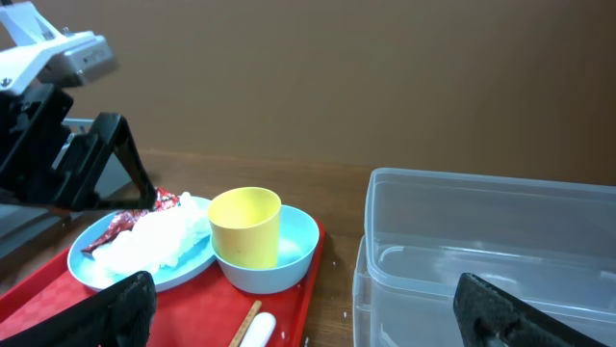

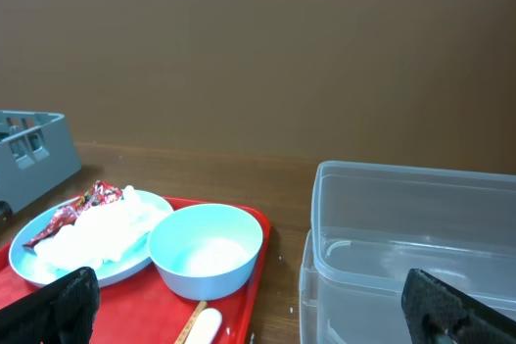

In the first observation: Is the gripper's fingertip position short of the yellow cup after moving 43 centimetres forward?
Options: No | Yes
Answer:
No
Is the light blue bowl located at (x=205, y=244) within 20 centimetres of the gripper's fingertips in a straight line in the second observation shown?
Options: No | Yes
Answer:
No
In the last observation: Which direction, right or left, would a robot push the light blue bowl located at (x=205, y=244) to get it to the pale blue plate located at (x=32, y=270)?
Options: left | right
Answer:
left
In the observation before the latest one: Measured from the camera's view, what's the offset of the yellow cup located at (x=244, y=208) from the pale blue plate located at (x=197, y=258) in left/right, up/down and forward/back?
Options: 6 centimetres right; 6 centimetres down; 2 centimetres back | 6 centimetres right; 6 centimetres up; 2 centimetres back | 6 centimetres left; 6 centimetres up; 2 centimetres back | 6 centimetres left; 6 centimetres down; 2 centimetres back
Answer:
6 centimetres right; 6 centimetres up; 2 centimetres back
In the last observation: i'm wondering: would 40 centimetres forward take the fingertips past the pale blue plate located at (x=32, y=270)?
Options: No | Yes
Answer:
Yes
